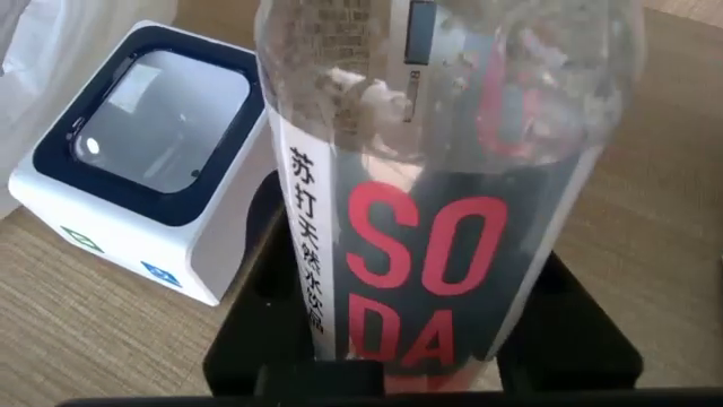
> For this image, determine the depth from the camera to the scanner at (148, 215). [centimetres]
14.1 cm
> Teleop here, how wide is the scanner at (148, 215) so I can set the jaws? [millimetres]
93 mm
